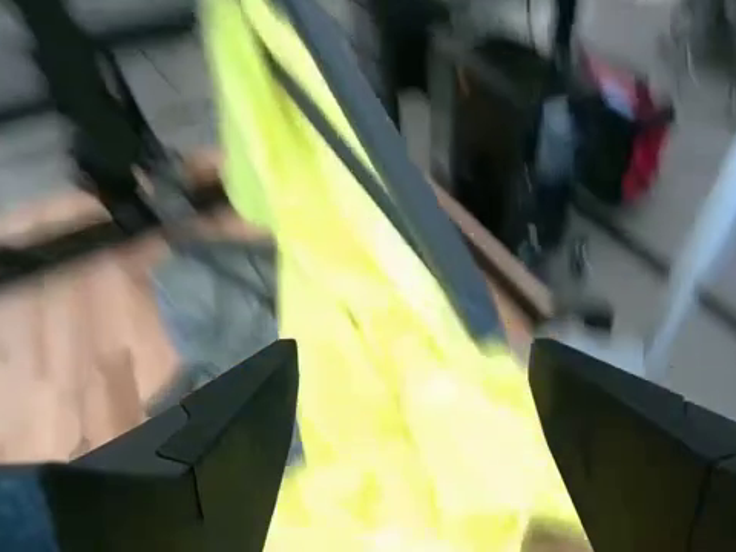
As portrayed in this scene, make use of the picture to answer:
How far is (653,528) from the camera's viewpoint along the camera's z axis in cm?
6.8

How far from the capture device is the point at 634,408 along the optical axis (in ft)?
0.236

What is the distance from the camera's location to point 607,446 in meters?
0.078

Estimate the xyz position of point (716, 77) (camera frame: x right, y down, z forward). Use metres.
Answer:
(1.675, -0.953, 2.346)

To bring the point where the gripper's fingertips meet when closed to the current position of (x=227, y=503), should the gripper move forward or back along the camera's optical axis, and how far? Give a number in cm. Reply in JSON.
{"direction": "back", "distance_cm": 4.3}

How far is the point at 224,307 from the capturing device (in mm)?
561

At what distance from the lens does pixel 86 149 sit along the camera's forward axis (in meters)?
0.592

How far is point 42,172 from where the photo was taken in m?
2.167

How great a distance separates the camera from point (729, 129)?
207.0 cm

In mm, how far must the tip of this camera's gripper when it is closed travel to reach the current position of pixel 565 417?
32

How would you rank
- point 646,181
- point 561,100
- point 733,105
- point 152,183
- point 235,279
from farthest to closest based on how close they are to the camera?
1. point 733,105
2. point 646,181
3. point 561,100
4. point 152,183
5. point 235,279

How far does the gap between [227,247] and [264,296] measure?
0.096 metres

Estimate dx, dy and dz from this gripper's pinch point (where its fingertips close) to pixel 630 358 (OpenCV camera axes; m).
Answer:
(0.239, 0.060, 0.361)

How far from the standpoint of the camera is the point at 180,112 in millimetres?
2376

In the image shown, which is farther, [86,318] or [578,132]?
[578,132]

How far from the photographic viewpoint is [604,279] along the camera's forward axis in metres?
1.579

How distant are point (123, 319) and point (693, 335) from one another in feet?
4.893

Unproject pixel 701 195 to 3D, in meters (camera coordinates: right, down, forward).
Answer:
(1.231, -0.297, 1.809)

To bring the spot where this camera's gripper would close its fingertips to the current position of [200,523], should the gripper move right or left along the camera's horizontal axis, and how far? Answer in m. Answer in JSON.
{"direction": "left", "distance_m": 0.031}

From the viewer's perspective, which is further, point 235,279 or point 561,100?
point 561,100

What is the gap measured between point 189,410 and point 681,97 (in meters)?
2.770

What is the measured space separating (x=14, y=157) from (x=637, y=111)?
2.577m

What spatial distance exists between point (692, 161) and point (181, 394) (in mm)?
2135

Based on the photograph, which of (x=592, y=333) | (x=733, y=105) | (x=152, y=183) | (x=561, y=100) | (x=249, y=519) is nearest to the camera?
(x=249, y=519)

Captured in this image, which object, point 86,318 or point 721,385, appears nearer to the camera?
point 86,318

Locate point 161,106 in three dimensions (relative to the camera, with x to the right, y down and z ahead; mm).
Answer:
(-1006, -826, 2422)

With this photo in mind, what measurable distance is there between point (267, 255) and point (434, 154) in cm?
111.3
